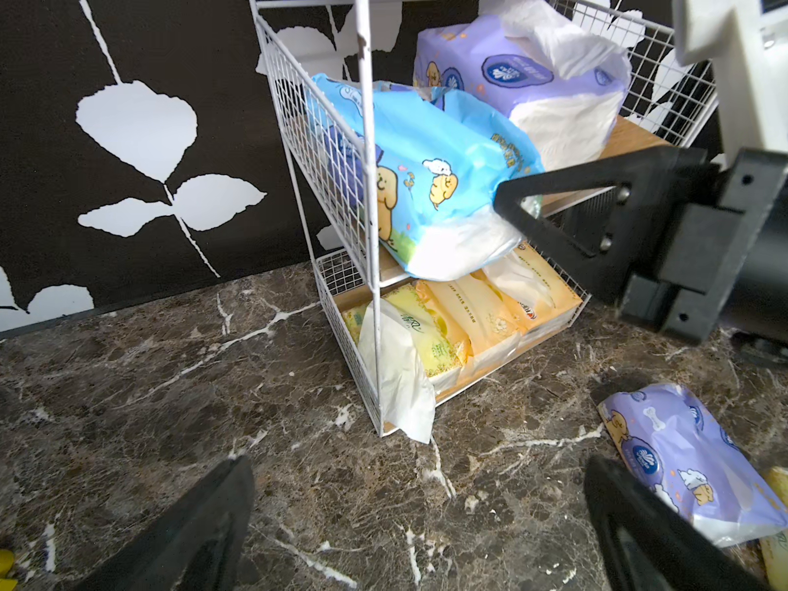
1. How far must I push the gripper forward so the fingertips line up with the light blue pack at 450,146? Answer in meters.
0.126m from the fingertips.
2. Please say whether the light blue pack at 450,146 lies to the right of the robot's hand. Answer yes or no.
yes
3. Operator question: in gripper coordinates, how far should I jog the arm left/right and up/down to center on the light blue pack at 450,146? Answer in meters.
It's 0.014m to the right and 0.071m up.
